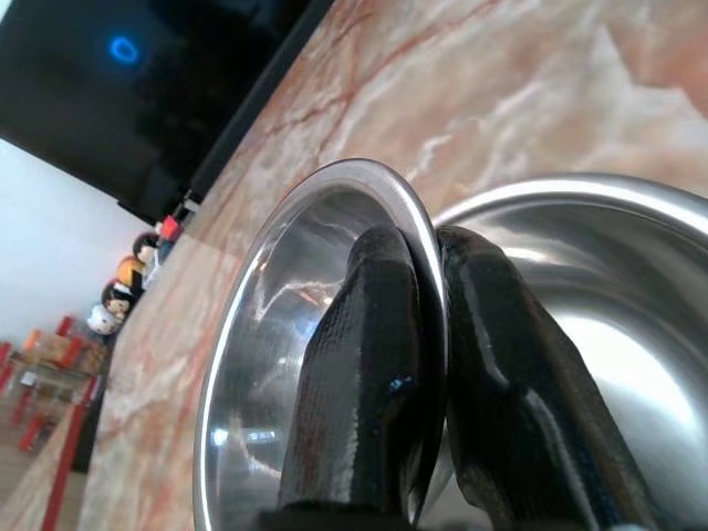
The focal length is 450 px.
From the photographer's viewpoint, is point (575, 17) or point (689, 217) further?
point (575, 17)

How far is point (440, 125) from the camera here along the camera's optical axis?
297 mm

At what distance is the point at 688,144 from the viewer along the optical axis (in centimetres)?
16.4

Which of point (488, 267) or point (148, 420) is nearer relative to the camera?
point (488, 267)

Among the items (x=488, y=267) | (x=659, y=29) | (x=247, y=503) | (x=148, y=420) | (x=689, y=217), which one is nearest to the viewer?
(x=488, y=267)

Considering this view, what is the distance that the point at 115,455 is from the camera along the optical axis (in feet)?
1.633

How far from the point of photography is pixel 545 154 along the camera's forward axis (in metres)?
0.214

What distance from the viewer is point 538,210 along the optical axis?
0.451 ft

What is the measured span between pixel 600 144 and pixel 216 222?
0.531 meters

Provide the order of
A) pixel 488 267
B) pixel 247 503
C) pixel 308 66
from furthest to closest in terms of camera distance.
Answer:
1. pixel 308 66
2. pixel 247 503
3. pixel 488 267

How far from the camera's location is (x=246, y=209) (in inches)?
21.41

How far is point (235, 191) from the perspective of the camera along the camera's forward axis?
2.059ft

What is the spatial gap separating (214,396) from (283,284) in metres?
0.049

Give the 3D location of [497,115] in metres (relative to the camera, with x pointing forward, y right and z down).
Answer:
(0.256, 0.081, -0.082)

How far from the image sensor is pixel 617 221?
0.391ft

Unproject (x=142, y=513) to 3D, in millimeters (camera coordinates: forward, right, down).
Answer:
(368, -175, 209)

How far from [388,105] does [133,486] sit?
0.411m

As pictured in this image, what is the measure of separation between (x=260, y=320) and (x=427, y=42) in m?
0.296

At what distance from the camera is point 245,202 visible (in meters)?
0.564

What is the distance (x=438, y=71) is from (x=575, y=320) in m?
0.247

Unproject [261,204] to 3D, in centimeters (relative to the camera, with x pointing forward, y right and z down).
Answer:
(50.9, -10.6, -6.2)

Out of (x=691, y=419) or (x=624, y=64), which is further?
(x=624, y=64)

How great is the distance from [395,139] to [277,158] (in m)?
0.244
